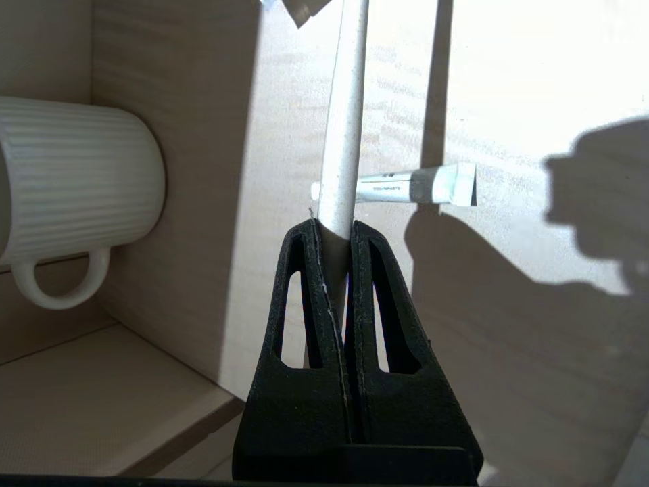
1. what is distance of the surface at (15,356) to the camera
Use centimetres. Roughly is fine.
~28 cm
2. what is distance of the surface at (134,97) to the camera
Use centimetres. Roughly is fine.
~28 cm
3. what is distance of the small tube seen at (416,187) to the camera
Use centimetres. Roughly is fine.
~20 cm
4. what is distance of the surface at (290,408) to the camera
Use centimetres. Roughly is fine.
~8 cm
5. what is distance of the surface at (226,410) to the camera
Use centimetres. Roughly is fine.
~28 cm
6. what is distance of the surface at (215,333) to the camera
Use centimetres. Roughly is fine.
~28 cm
